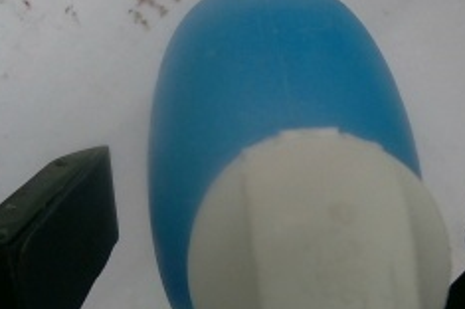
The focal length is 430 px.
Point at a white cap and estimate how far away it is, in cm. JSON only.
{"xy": [321, 264], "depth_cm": 4.5}
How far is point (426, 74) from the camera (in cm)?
24.4
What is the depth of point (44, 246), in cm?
6.9
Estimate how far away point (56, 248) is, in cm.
7.3
